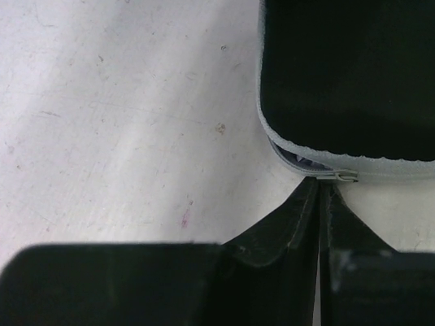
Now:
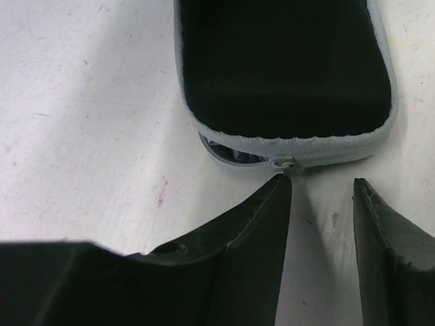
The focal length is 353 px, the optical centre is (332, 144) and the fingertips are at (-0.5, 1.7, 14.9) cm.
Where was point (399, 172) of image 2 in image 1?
out of view
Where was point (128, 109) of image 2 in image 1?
[148, 116]
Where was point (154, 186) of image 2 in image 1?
[178, 205]
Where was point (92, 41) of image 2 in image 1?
[108, 35]
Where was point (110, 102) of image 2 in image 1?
[128, 106]
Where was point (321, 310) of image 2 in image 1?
out of view
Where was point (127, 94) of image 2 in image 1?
[148, 99]
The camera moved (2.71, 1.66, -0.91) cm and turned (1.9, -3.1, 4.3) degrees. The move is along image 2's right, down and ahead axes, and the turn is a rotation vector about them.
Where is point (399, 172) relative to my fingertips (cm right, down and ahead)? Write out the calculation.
In image 1: out of view, so can't triangulate
Depth by eye ≈ 15.4 cm
Right of the camera = (x - centre x) × depth / focal length = (399 - 332) × 15.4 / 353 = 2.9 cm
Down from the camera = (y - centre y) × depth / focal length = (172 - 144) × 15.4 / 353 = 1.2 cm
From the fingertips = (right, down, depth) - fingertips = (2.9, 1.2, 15.4) - (-0.5, 1.7, 14.9) = (3.4, -0.5, 0.5) cm
Is that point where the fingertips would close? maybe
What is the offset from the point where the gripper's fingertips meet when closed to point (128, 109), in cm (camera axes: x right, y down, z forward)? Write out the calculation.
In image 1: (148, 116)
Lens distortion: small
Without the rotation = (148, 116) rotated by (-1.9, 3.1, -4.3) degrees = (171, 141)
Parallax in x = 171 - 128 = 43 px
Pixels from centre = 171 - 332 = -161 px
Depth = (focal length × move right - pixels from centre × move ahead) / parallax = (353 × 2.71 - (-161) × (-0.91)) / 43 = (956.63 - 146.51) / 43 = 810.12 / 43 = 18.8 cm
Right of the camera = (x - centre x) × depth / focal length = (128 - 332) × 18.8 / 353 = -10.9 cm
Down from the camera = (y - centre y) × depth / focal length = (109 - 144) × 18.8 / 353 = -1.9 cm
From the fingertips = (right, down, depth) - fingertips = (-10.9, -1.9, 18.8) - (-0.5, 1.7, 14.9) = (-10.4, -3.6, 3.9) cm
Is that point where the fingertips would close? no
